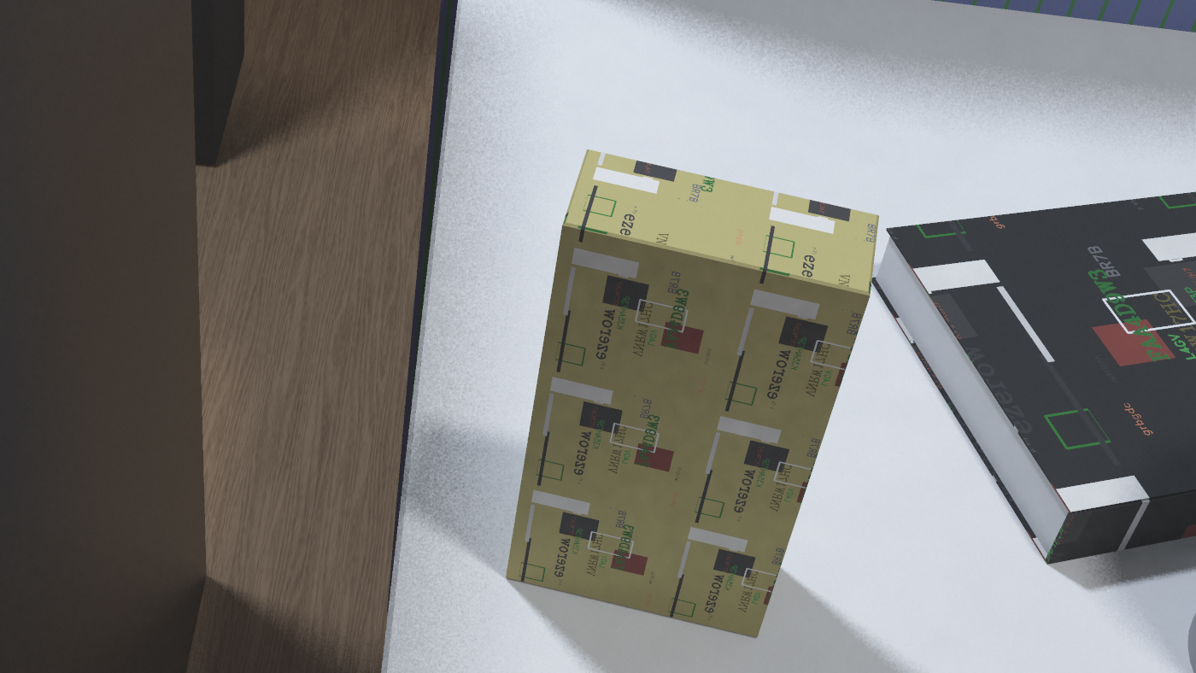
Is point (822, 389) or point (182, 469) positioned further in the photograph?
point (182, 469)

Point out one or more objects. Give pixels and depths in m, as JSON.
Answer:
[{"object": "box", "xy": [684, 388], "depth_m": 0.570}]

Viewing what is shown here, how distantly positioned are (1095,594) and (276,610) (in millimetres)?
815

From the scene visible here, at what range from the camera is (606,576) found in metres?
0.640

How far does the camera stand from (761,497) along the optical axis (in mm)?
597

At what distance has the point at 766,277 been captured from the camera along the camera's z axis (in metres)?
0.533

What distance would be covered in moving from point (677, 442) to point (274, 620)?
0.835m

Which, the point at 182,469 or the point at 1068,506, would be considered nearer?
the point at 1068,506

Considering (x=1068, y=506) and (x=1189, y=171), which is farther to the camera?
(x=1189, y=171)

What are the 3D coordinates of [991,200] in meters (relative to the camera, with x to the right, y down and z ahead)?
(0.192, -0.067, 0.860)

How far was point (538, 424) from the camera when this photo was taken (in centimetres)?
59.4

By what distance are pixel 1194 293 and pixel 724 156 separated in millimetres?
227

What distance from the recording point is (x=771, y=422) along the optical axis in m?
0.572

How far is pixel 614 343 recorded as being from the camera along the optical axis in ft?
1.845

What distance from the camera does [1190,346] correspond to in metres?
0.753

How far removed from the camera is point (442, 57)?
3.330 feet

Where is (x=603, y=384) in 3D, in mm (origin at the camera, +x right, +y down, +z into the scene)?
(2, 16, 575)

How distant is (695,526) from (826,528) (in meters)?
0.097
